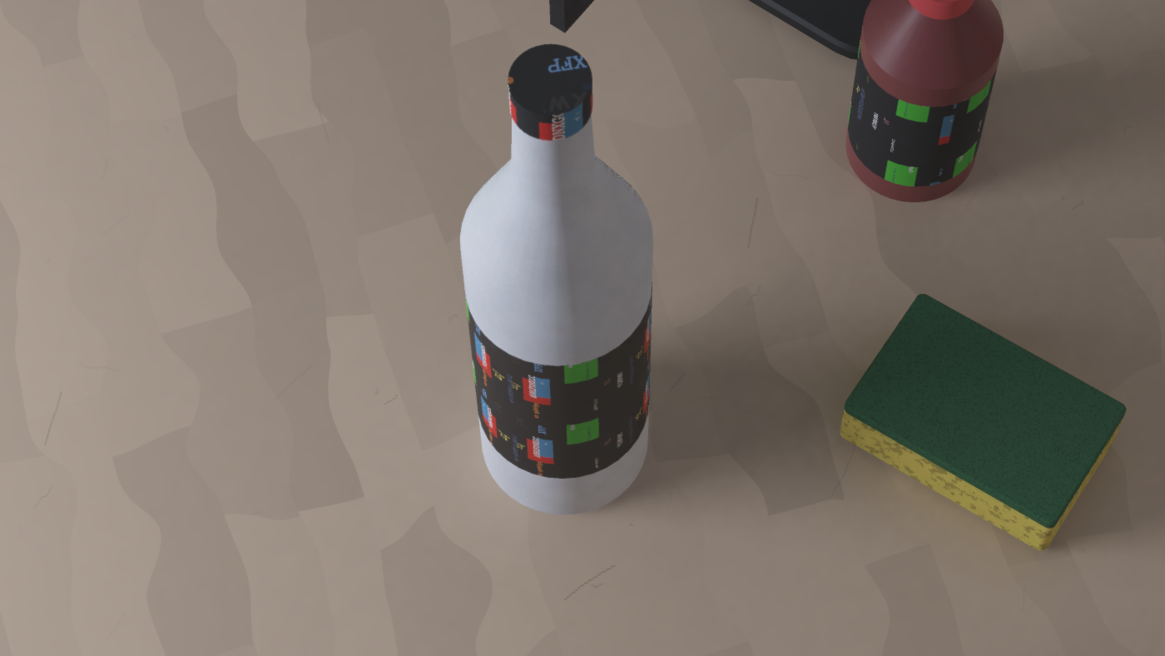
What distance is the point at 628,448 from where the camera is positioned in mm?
1146

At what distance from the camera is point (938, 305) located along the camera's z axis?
1.19 metres

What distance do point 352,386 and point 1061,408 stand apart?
1.056 ft

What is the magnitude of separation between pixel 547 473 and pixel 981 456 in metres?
0.19

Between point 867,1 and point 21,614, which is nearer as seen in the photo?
point 21,614

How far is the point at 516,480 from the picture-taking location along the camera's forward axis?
1161 mm

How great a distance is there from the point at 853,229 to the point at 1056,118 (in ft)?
0.39

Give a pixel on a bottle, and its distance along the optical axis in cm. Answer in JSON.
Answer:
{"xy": [558, 300], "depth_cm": 100.6}

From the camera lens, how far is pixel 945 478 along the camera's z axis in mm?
1163

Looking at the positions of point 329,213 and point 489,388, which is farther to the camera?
point 329,213

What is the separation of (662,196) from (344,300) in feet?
0.52

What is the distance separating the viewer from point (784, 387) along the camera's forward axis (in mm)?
1207

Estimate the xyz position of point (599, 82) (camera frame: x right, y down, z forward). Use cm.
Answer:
(0.8, -12.0, 128.4)

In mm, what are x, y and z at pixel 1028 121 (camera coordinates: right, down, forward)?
(216, -100, 1271)

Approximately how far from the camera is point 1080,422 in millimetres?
1161

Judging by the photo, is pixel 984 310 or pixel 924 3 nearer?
pixel 924 3

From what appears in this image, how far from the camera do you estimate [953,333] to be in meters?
1.18

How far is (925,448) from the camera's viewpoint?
1156mm
